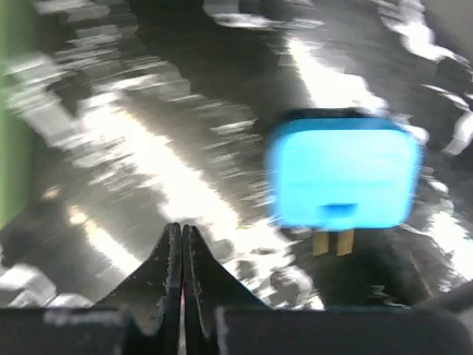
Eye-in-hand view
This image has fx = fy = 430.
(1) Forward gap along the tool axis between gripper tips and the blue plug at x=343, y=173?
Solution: It's 54mm.
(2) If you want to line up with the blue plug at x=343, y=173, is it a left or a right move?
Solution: right
